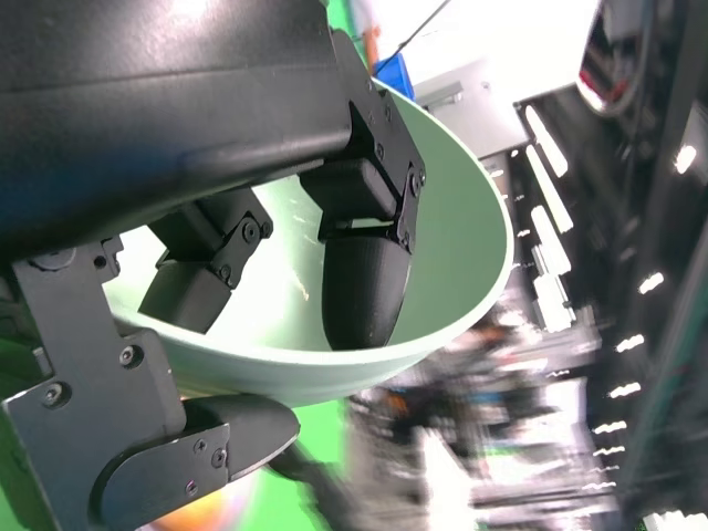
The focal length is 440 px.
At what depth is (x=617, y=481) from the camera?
432.0 cm

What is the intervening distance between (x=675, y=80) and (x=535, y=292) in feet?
7.790

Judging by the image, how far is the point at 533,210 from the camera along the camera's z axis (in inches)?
201.85

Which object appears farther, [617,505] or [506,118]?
[617,505]

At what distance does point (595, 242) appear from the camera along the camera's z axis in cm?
485.2

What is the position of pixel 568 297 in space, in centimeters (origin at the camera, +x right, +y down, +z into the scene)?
(230.3, 34.2, 483.7)

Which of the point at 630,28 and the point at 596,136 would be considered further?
the point at 596,136

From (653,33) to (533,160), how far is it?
1857 mm

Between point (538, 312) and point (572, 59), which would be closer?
point (572, 59)

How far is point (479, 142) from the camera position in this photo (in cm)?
153.5

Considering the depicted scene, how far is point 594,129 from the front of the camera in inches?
181.34

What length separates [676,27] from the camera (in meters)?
3.241

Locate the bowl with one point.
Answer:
(443, 254)

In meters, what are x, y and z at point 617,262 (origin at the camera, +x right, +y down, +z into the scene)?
(2.833, -0.041, 4.773)

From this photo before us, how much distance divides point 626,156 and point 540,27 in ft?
9.765

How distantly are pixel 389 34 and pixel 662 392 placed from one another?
438.3 centimetres

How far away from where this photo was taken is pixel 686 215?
11.934 ft

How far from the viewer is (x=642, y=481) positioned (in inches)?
167.18
